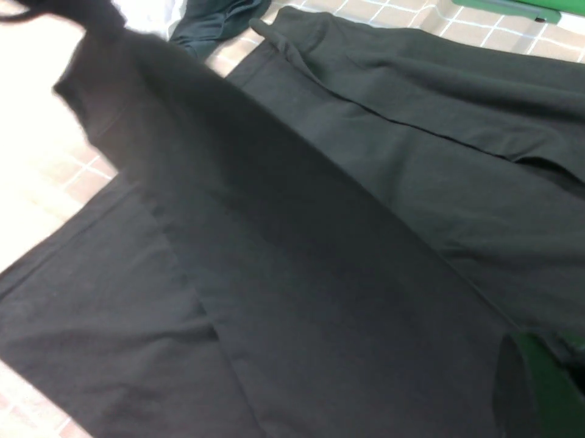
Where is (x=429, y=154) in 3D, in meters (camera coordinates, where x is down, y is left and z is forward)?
(-0.058, -0.123, 0.489)

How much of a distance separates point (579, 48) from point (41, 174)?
0.553 meters

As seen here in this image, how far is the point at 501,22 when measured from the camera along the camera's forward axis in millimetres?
582

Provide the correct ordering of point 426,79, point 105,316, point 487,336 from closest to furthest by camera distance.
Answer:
1. point 487,336
2. point 105,316
3. point 426,79

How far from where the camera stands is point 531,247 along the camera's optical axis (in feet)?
1.353

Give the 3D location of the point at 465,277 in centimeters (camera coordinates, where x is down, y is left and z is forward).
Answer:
(4.4, -12.9, 40.4)

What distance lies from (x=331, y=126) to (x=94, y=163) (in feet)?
0.793

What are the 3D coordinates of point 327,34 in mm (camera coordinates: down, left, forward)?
(-202, -39, 610)

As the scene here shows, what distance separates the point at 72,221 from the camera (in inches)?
20.92

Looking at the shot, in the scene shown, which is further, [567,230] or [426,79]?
[426,79]

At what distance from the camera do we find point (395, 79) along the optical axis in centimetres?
54.8

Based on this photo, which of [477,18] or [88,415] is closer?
[88,415]

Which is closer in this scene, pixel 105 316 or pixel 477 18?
pixel 105 316

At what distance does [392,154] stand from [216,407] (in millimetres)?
260

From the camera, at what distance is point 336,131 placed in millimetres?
526

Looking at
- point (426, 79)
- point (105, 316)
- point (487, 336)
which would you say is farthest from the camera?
point (426, 79)

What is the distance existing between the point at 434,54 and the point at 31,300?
43.9 cm

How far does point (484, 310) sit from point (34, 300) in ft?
1.197

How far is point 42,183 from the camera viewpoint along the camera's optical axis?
0.573 metres

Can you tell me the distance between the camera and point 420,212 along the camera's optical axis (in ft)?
1.489

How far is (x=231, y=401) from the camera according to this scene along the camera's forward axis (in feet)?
1.280

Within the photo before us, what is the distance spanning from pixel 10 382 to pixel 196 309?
14.9 centimetres

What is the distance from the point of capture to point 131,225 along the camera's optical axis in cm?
51.2
